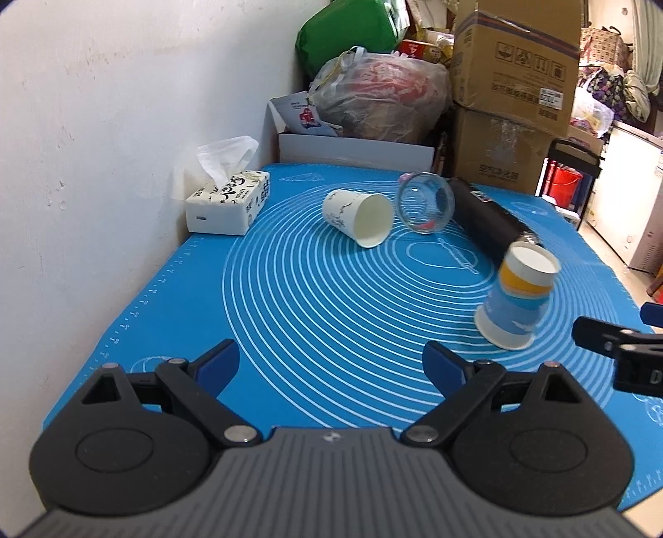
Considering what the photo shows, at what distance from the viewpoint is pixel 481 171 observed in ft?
2.259

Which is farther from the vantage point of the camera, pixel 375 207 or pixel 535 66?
pixel 535 66

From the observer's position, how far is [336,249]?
0.388 m

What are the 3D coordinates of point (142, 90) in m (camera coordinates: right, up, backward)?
(-0.220, 0.210, -0.263)

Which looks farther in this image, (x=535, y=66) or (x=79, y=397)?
(x=535, y=66)

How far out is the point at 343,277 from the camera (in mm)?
343

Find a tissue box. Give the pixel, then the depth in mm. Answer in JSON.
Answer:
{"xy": [228, 202], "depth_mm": 380}

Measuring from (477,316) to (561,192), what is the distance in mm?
2324

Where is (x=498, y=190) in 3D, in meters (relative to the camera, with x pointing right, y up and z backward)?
(0.392, 0.193, -0.638)

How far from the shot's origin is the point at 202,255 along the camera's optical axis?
369mm

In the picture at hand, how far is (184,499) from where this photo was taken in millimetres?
38

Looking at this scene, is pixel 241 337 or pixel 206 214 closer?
pixel 241 337

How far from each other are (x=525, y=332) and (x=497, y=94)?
0.529 m

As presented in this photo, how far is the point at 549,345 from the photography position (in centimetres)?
25.7

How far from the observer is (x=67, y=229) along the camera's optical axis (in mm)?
209

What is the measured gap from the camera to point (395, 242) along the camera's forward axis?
16.09 inches

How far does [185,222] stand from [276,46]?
0.508 meters

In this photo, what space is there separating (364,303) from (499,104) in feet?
1.788
